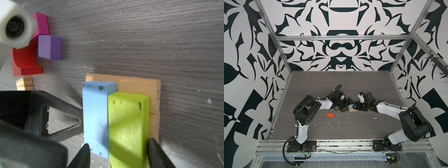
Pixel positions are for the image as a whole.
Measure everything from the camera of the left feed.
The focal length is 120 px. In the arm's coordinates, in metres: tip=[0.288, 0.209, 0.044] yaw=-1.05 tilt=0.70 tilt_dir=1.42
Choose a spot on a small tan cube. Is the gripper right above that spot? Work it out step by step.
Small tan cube: pixel (24, 83)
Spot straight below the gripper: (118, 143)
Offset right in the image ~ -0.193 m
Offset up in the image ~ 0.030 m
Image right, in the arm's axes = (cos(yaw), sin(yaw)) = (cos(-1.05), sin(-1.05)) = (0.498, -0.867)
Image up, in the arm's axes = (-sin(yaw), cos(yaw)) = (0.867, 0.498)
Move = offset right * image right + offset up * image up = -0.193 * (0.498, -0.867) + 0.030 * (0.867, 0.498) = (-0.070, 0.182) m
New position = tip + move = (0.288, 0.209) + (-0.070, 0.182) = (0.218, 0.391) m
Distance to move = sqrt((-0.070)**2 + 0.182**2) = 0.195 m
Lined up (within 0.02 m)? 0.195 >= 0.02, so no
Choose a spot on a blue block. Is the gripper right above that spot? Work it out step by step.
Blue block: pixel (96, 115)
Spot straight below the gripper: (118, 143)
Offset right in the image ~ -0.023 m
Offset up in the image ~ 0.017 m
Image right, in the arm's axes = (cos(yaw), sin(yaw)) = (cos(-1.05), sin(-1.05)) = (0.498, -0.867)
Image up, in the arm's axes = (-sin(yaw), cos(yaw)) = (0.867, 0.498)
Move = offset right * image right + offset up * image up = -0.023 * (0.498, -0.867) + 0.017 * (0.867, 0.498) = (0.003, 0.028) m
New position = tip + move = (0.288, 0.209) + (0.003, 0.028) = (0.291, 0.237) m
Distance to move = sqrt(0.003**2 + 0.028**2) = 0.028 m
Lined up (within 0.02 m)? 0.028 >= 0.02, so no
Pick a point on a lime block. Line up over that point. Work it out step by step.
Lime block: pixel (126, 129)
Spot straight below the gripper: (118, 143)
Offset right in the image ~ 0.006 m
Offset up in the image ~ 0.011 m
Image right, in the arm's axes = (cos(yaw), sin(yaw)) = (cos(-1.05), sin(-1.05)) = (0.498, -0.867)
Image up, in the arm's axes = (-sin(yaw), cos(yaw)) = (0.867, 0.498)
Move = offset right * image right + offset up * image up = 0.006 * (0.498, -0.867) + 0.011 * (0.867, 0.498) = (0.013, 0.000) m
New position = tip + move = (0.288, 0.209) + (0.013, 0.000) = (0.301, 0.209) m
Distance to move = sqrt(0.013**2 + 0.000**2) = 0.013 m
Lined up before moving (within 0.02 m)? 0.013 < 0.02, so yes
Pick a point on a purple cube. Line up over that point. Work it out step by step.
Purple cube: pixel (50, 47)
Spot straight below the gripper: (118, 143)
Offset right in the image ~ -0.108 m
Offset up in the image ~ 0.078 m
Image right, in the arm's axes = (cos(yaw), sin(yaw)) = (cos(-1.05), sin(-1.05)) = (0.498, -0.867)
Image up, in the arm's axes = (-sin(yaw), cos(yaw)) = (0.867, 0.498)
Move = offset right * image right + offset up * image up = -0.108 * (0.498, -0.867) + 0.078 * (0.867, 0.498) = (0.014, 0.132) m
New position = tip + move = (0.288, 0.209) + (0.014, 0.132) = (0.302, 0.341) m
Distance to move = sqrt(0.014**2 + 0.132**2) = 0.133 m
Lined up before moving (within 0.02 m)? 0.133 >= 0.02, so no
